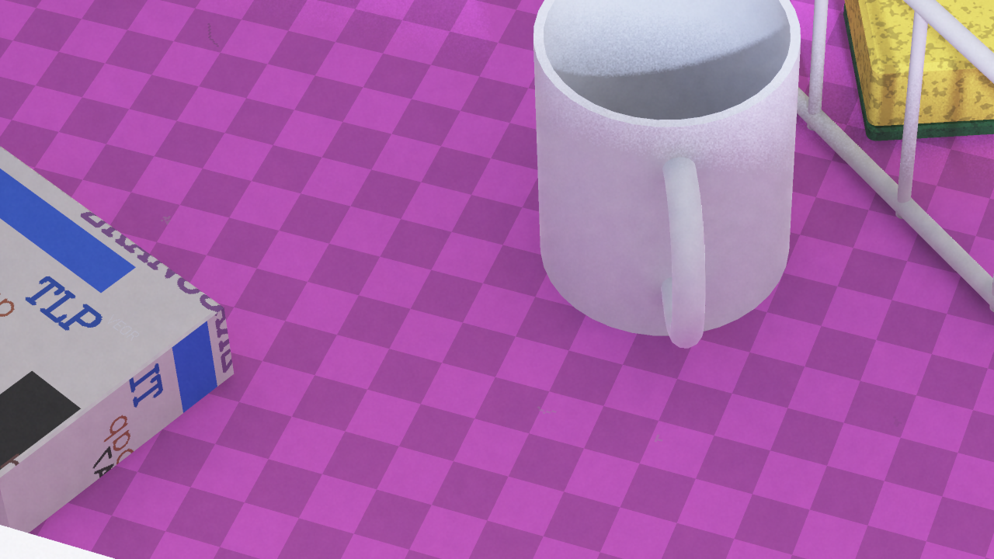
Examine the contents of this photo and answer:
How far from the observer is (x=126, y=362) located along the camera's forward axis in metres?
0.896

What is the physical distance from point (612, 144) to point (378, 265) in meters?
0.114

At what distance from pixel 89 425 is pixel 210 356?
1.92 inches

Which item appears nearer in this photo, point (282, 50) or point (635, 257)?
point (635, 257)

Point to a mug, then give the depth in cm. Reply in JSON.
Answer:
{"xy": [665, 170], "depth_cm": 87.9}

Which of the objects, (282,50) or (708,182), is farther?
(282,50)

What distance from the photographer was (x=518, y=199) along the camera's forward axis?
0.982 meters

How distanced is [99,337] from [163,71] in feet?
0.507

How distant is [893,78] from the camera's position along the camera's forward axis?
38.27 inches

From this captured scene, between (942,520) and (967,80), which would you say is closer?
(942,520)

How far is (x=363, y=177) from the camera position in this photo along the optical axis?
0.991 metres

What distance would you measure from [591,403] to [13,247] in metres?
0.186

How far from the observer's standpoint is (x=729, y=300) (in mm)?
934

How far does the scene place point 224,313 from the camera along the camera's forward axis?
912 mm

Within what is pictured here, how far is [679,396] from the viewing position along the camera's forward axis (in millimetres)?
922

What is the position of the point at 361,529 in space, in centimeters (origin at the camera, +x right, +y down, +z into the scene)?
(-4.0, 7.4, 89.1)

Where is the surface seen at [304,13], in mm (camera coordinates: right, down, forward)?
(-68, -93, 1046)

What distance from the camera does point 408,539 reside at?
0.887m
